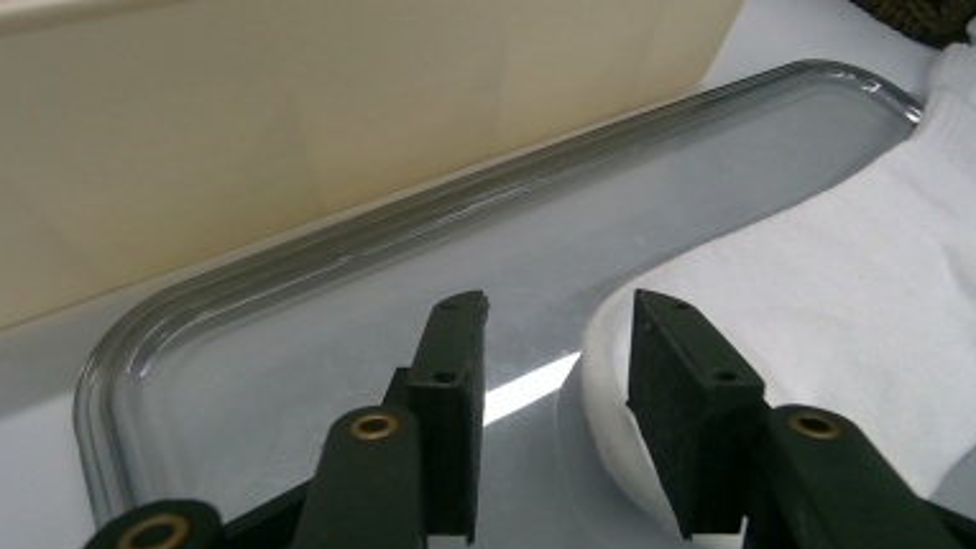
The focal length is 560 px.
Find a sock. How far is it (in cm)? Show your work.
Location: (857, 307)
Edge pixels: (784, 212), (962, 455)
Apparent size = sqrt((962 - 784)^2 + (455 - 212)^2) = 301 px
Physical size ≈ 8.3 cm
Distance = focal length * physical size / apparent size = 560 * 8.3 / 301 = 15.4 cm
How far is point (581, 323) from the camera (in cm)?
15.7
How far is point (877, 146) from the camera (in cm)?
21.1
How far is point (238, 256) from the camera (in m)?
0.15
